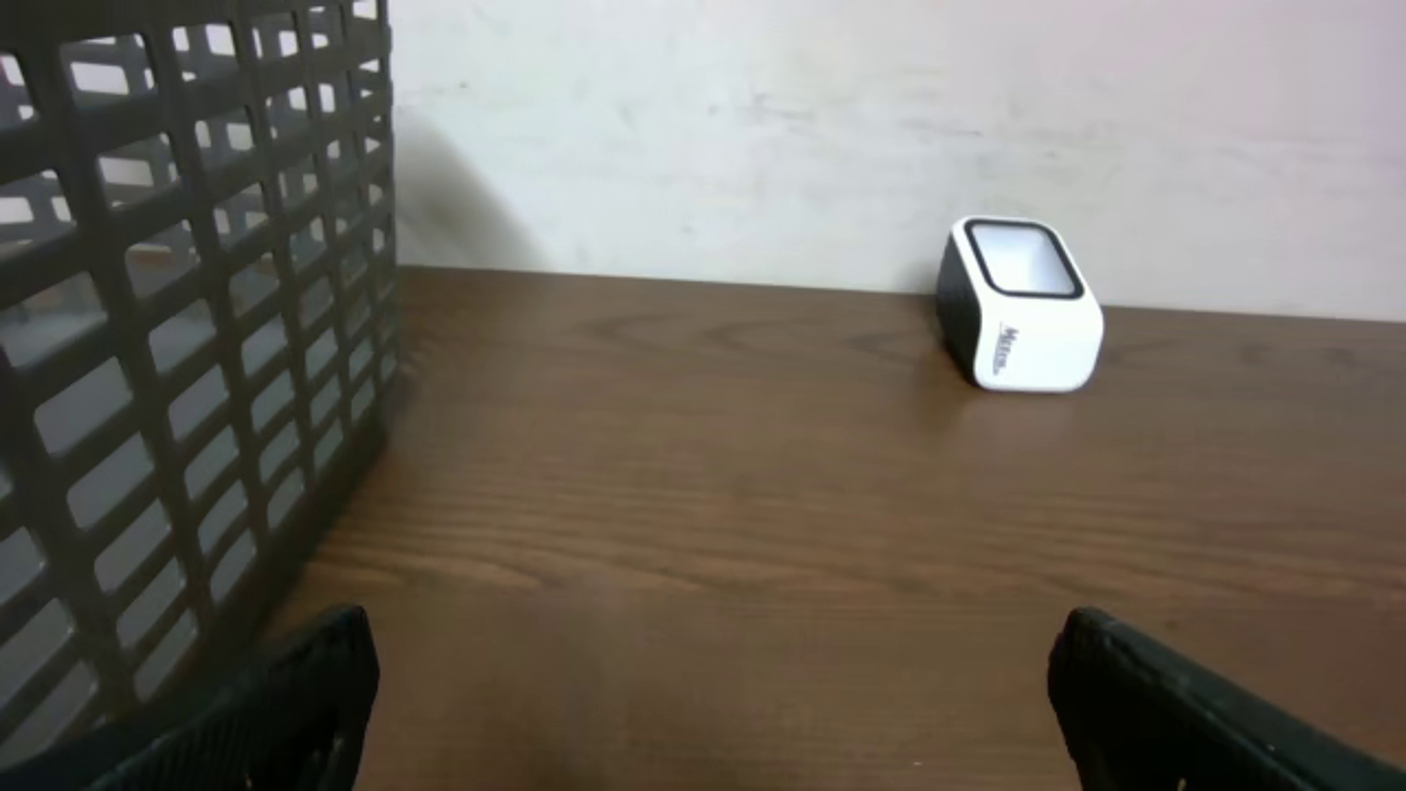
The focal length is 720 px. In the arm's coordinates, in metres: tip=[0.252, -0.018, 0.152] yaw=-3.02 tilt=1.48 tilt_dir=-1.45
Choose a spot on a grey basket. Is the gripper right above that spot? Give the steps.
Grey basket: pixel (198, 190)
Going straight down, the gripper lands: below the picture
Error right in the picture ≈ -0.143 m
Error up in the picture ≈ 0.131 m
Picture right, in the arm's axes = (cos(yaw), sin(yaw)) = (cos(-3.02), sin(-3.02)) = (-0.993, -0.121)
Picture up, in the arm's axes = (-sin(yaw), cos(yaw)) = (0.121, -0.993)
Move = error right · picture right + error up · picture up = -0.143 · (-0.993, -0.121) + 0.131 · (0.121, -0.993) = (0.158, -0.113) m
New position = tip + move = (0.252, -0.018) + (0.158, -0.113) = (0.410, -0.131) m
Length of the move = √(0.158² + (-0.113)²) = 0.194 m
Lined up (within 0.02 m)? 0.194 ≥ 0.02, so no
